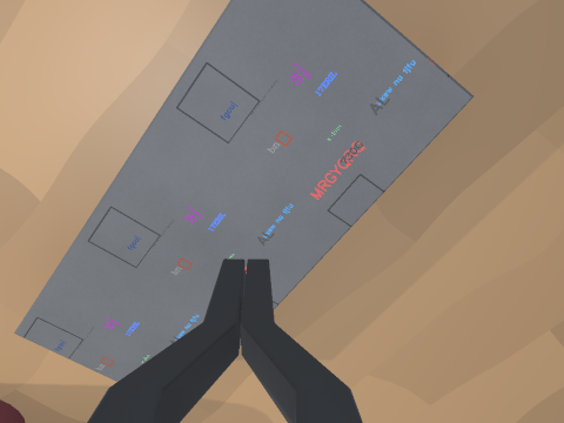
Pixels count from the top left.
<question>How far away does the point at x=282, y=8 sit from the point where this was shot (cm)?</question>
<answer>15.8 centimetres</answer>
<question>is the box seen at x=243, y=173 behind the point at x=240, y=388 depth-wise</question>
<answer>no</answer>
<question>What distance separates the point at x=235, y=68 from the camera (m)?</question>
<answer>0.167 metres</answer>
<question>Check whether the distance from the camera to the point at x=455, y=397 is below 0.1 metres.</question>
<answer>no</answer>
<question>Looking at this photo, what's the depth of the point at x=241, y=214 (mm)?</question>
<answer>193 millimetres</answer>
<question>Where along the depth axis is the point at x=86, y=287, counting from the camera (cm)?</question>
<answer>21.0 centimetres</answer>
